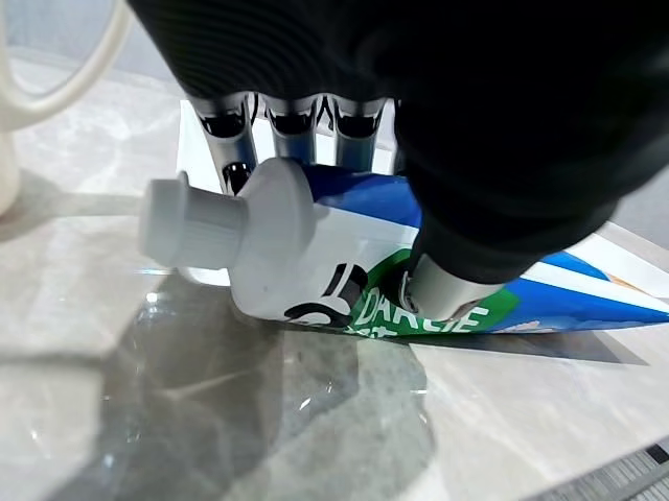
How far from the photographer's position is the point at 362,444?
0.371 feet

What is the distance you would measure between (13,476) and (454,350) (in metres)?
0.156

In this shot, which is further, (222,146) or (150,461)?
(222,146)

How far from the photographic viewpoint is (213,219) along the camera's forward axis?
0.100m

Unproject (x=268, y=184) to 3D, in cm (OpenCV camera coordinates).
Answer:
(-2.3, -2.9, 10.4)

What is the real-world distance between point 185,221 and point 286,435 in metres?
0.075

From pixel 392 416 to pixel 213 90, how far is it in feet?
0.395

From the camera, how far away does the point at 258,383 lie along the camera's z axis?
116mm

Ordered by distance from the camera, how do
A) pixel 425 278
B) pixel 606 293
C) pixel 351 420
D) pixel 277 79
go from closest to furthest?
pixel 277 79 → pixel 425 278 → pixel 351 420 → pixel 606 293

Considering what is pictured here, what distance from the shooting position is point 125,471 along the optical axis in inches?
3.34

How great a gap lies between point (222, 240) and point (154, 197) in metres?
0.023

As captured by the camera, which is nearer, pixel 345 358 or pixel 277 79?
pixel 277 79

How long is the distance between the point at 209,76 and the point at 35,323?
0.098m

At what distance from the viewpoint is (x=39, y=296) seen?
113 mm

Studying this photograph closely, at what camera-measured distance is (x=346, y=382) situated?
128mm

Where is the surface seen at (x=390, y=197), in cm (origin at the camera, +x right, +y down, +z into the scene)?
(1.8, -2.7, 11.5)

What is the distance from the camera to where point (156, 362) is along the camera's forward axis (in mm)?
109

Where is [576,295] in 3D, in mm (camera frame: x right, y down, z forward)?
(116, 11, 159)

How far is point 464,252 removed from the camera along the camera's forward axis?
73 millimetres

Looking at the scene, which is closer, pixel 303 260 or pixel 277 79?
pixel 277 79

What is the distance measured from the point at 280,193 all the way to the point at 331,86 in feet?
0.122

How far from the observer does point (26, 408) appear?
8.6cm

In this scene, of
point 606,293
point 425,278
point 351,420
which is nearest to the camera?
point 425,278
